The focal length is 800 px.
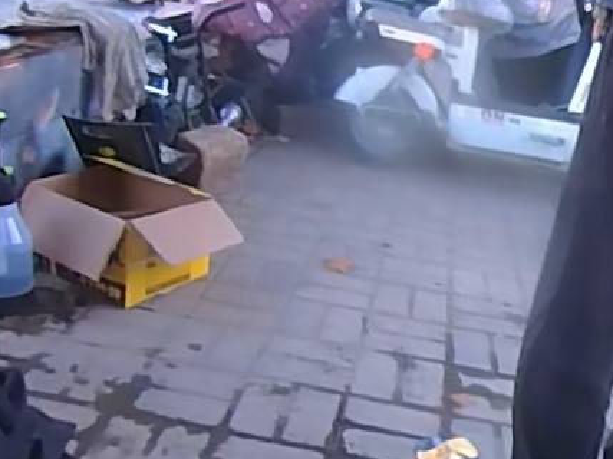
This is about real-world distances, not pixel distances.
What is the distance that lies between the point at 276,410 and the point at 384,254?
2.783 feet

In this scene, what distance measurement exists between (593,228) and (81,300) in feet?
3.82

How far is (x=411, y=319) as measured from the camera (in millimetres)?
1845

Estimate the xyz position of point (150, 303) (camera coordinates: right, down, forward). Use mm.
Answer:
(-345, 164, 1778)

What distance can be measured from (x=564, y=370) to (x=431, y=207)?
1578 mm

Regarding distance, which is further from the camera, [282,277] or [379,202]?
[379,202]

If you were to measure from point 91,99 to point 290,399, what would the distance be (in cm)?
123.1

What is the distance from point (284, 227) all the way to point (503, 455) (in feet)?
3.60

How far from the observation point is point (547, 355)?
1011 mm

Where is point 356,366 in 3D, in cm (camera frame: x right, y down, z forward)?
(10.2, 27.9, 161.4)

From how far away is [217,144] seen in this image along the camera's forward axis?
2.41 meters

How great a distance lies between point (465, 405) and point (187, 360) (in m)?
0.55

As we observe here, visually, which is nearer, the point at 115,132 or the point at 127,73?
the point at 115,132

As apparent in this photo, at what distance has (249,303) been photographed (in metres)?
1.83

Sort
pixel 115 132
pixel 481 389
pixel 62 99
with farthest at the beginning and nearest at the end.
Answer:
pixel 62 99 > pixel 115 132 > pixel 481 389

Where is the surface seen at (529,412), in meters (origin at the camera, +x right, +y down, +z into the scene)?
(0.295, 0.242, 1.037)

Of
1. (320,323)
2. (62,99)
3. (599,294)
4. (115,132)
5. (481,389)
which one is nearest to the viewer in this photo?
(599,294)

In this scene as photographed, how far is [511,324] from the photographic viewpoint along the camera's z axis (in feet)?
6.33

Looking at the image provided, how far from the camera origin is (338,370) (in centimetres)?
159.6

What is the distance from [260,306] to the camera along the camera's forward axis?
182.9cm

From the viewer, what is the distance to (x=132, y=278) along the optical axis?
5.753 ft

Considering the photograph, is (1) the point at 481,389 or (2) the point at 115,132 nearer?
(1) the point at 481,389

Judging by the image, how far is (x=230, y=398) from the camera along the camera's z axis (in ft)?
4.80
